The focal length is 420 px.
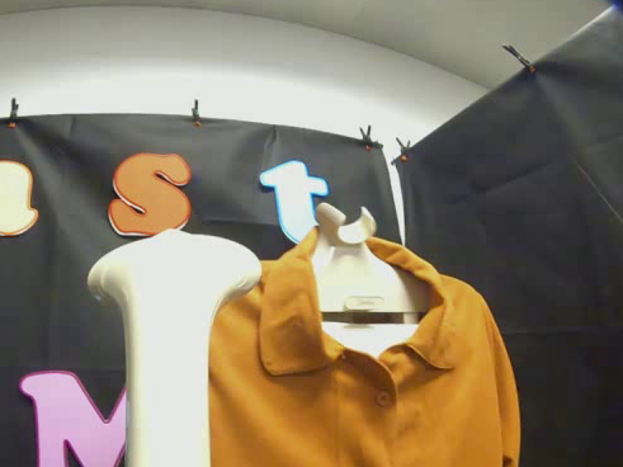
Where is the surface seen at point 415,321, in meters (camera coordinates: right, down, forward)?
(0.123, 0.106, 0.459)

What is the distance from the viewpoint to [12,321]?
67.5cm

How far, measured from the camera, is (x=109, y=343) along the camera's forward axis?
766mm

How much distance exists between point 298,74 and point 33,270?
48.22 inches

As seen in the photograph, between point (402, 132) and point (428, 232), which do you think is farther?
point (402, 132)

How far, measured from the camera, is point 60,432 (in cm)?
62.5

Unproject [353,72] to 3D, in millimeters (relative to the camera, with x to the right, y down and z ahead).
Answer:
(229, -772, 1629)

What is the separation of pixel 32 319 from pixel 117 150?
54.7 cm

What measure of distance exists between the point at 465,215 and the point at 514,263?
24.7cm

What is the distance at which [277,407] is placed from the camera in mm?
344

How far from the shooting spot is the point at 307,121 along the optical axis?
1.388 m

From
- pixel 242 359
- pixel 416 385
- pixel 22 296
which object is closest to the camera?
pixel 242 359

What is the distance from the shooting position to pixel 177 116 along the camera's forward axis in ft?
3.734

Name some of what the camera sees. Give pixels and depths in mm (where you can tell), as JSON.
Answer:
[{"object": "white garment steamer", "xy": [166, 418], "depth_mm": 112}, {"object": "orange button-up shirt", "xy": [377, 442], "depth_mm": 357}, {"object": "white hanger", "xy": [358, 264]}]

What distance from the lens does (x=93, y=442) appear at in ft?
2.132

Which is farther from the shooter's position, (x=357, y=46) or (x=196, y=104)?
(x=357, y=46)

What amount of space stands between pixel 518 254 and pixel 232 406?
2.755 ft

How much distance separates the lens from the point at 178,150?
1080mm
